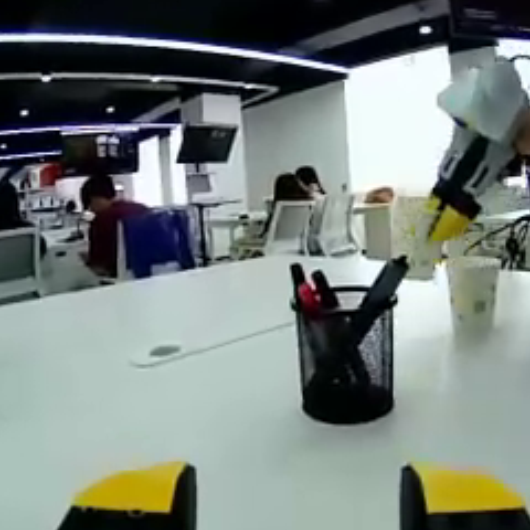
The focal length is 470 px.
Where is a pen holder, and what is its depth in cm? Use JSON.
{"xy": [347, 380], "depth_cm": 35.7}
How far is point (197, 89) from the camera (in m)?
5.394
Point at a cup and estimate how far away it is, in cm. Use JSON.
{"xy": [473, 274], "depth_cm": 52.5}
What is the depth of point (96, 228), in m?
2.509
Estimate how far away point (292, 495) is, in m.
0.273
